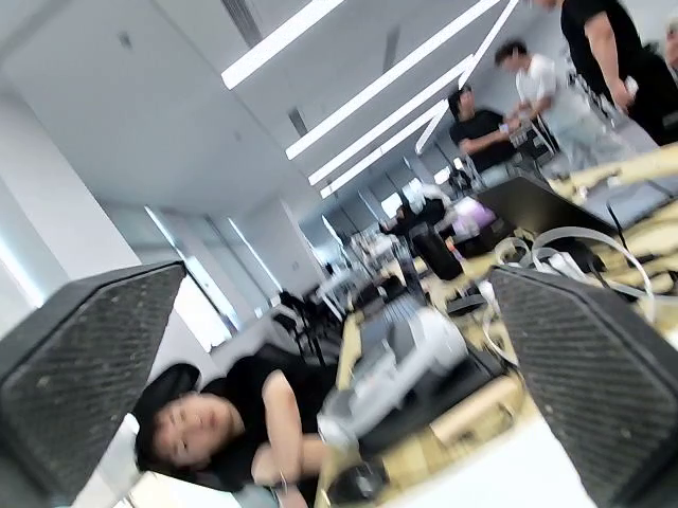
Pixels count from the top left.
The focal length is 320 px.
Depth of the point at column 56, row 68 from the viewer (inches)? About 63.3 in.
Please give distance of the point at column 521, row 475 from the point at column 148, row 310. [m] About 0.422 m.
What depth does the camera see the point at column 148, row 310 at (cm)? About 7.5 cm.
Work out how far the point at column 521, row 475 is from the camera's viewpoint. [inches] About 13.6 in.
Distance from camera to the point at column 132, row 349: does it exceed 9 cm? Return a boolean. False
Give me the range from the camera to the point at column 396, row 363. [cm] About 55.7 cm.
